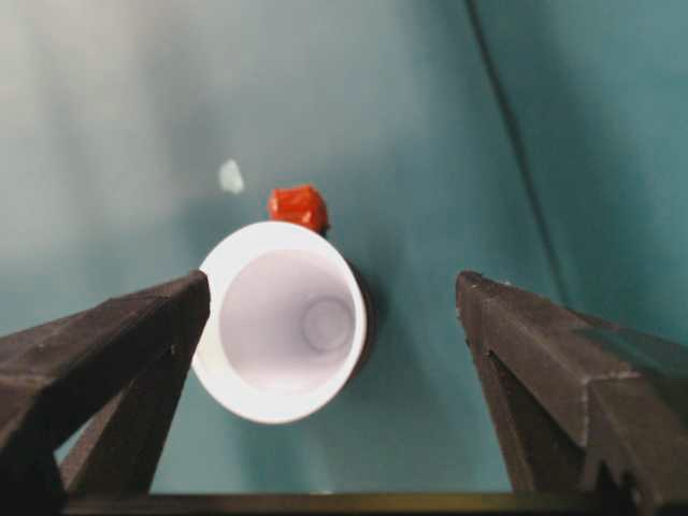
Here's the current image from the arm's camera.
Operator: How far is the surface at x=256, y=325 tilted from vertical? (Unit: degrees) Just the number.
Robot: 22
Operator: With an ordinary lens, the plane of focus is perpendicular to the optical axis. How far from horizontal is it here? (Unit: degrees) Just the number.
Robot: 7
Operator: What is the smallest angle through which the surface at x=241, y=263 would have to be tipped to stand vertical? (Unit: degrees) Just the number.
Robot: 21
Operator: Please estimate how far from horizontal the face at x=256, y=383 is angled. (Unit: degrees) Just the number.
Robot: 70
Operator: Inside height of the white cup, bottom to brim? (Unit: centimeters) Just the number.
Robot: 8.2
